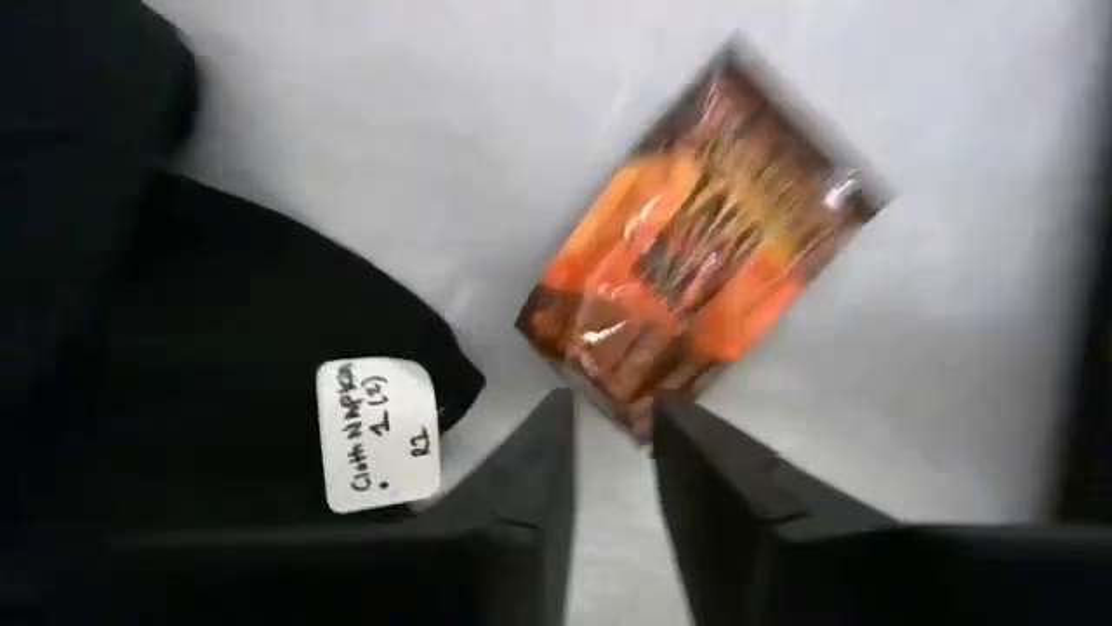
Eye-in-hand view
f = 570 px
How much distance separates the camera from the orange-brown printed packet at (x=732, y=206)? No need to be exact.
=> 20 cm
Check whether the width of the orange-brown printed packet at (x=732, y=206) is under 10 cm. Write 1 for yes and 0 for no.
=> 1
